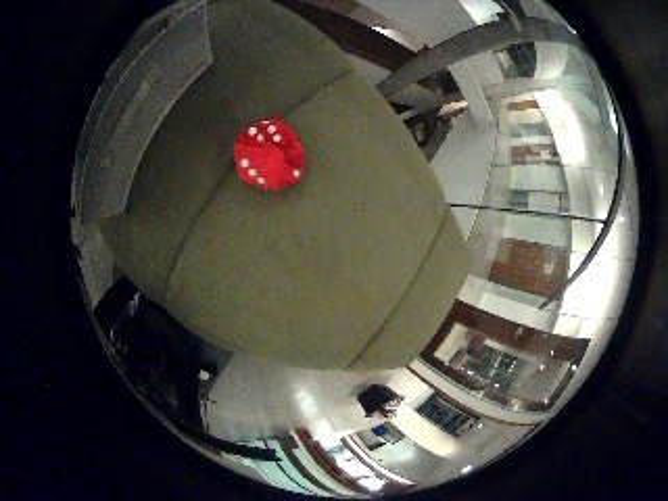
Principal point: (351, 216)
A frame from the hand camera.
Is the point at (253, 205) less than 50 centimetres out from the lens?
Yes.

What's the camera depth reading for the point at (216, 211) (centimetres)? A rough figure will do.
21 centimetres.

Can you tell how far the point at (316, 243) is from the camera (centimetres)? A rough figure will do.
31 centimetres.

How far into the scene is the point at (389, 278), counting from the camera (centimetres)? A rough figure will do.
42 centimetres.

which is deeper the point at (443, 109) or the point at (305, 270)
The point at (443, 109).

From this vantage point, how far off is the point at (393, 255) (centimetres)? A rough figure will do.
42 centimetres.

